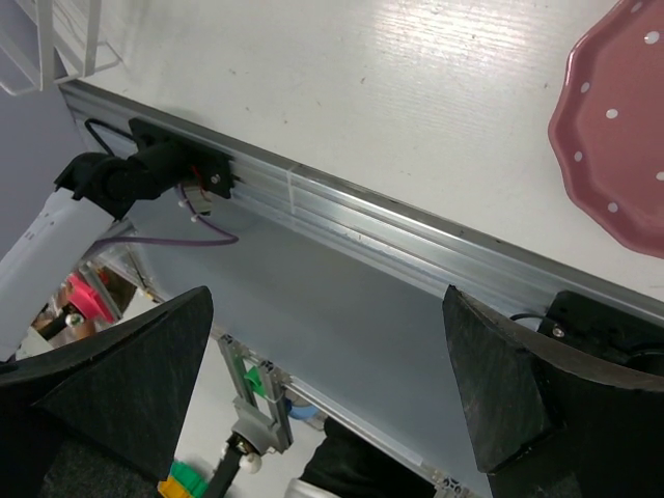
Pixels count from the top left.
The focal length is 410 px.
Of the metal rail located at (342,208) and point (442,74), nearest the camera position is point (442,74).
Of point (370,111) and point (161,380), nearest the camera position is point (161,380).
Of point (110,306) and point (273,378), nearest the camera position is point (273,378).
